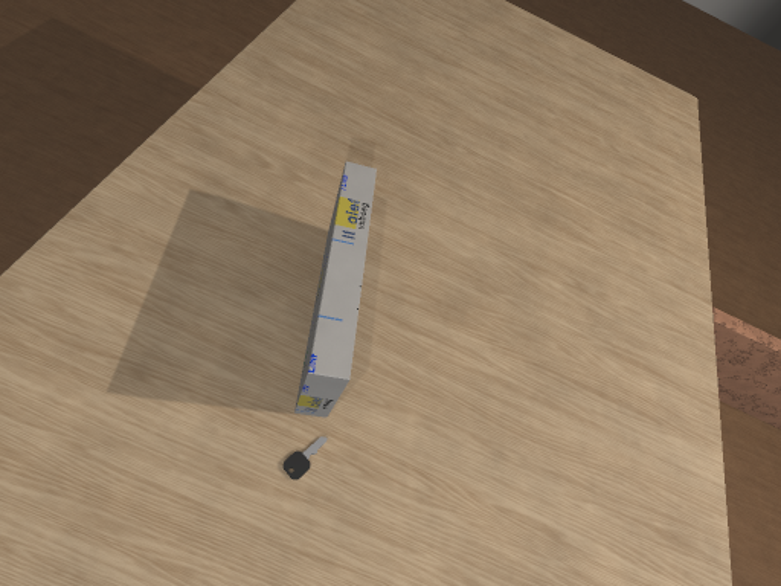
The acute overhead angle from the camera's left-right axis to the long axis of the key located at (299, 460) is 45 degrees.
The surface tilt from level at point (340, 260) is 0 degrees.
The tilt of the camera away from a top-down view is 33 degrees.
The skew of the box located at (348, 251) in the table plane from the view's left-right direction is 85 degrees.
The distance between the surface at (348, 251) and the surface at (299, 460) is 18 centimeters.
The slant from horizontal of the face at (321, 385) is 90 degrees.
